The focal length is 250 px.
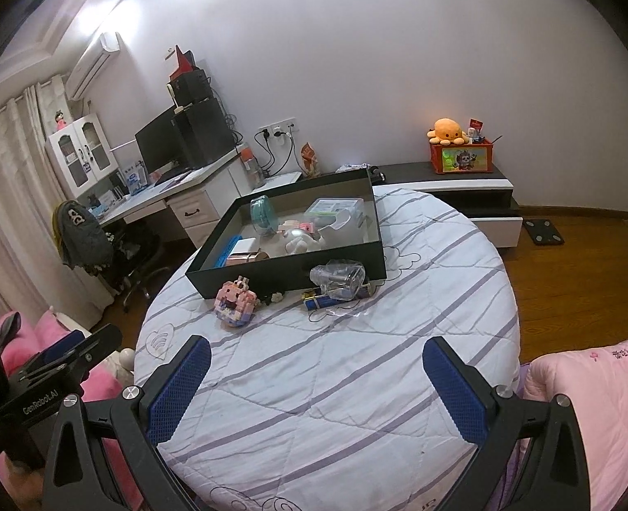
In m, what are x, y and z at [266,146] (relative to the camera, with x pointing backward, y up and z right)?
(-1.491, 0.690, -0.298)

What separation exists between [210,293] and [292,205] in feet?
0.794

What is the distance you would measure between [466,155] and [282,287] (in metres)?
1.198

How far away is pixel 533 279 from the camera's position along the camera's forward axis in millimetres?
916

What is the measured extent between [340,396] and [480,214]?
1.169m

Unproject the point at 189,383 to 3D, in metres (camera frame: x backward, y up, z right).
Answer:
(-0.081, -0.049, -0.049)

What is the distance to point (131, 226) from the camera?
1.610 meters

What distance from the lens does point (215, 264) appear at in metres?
0.410

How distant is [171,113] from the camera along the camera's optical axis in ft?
4.175

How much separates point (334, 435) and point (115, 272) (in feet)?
6.854

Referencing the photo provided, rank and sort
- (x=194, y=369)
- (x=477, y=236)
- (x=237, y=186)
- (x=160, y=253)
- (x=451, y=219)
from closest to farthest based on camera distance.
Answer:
(x=194, y=369) < (x=477, y=236) < (x=451, y=219) < (x=237, y=186) < (x=160, y=253)

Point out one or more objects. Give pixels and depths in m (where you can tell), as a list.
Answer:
- low cabinet [463,182]: 1.026 m
- striped white cloth [340,376]: 0.216 m
- clear glass bottle [340,279]
- dark shallow box [287,273]: 0.313 m
- pink brick-built toy [236,303]: 0.300 m

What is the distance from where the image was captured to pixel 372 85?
112.5 centimetres

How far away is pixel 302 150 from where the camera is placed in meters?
1.357

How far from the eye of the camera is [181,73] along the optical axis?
100.0cm

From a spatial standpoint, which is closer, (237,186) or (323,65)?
(323,65)

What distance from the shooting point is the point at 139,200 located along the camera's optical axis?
1420mm

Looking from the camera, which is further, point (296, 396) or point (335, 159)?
point (335, 159)
